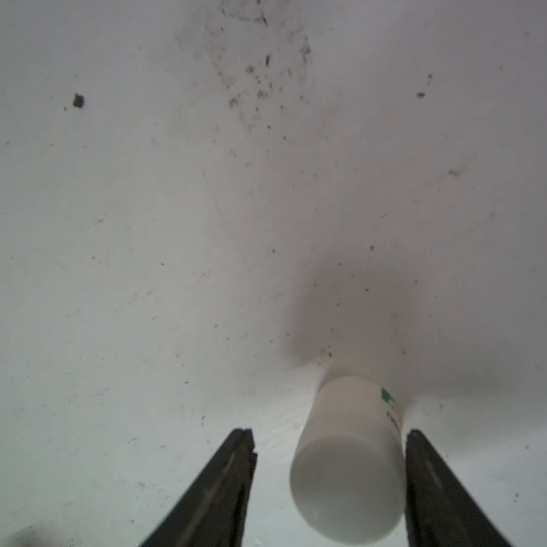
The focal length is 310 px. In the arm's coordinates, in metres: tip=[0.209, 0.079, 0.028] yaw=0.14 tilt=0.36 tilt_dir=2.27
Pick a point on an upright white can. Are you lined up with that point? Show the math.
Upright white can: pixel (348, 472)
Spot straight below the gripper: (321, 446)
Offset right in the picture ≈ 0.009 m
Offset up in the picture ≈ 0.003 m
Picture right, in the arm's axes = (cos(yaw), sin(yaw)) = (cos(0.14), sin(0.14)) = (0.990, 0.140)
Picture up, in the arm's axes = (-sin(yaw), cos(yaw)) = (-0.140, 0.990)
Move = offset right · picture right + offset up · picture up = 0.009 · (0.990, 0.140) + 0.003 · (-0.140, 0.990) = (0.008, 0.004) m
Goal = tip + move = (0.209, 0.079) + (0.008, 0.004) = (0.217, 0.083) m
Length of the move = √(0.008² + 0.004²) = 0.009 m
Lined up (within 0.02 m)? 0.009 < 0.02, so yes
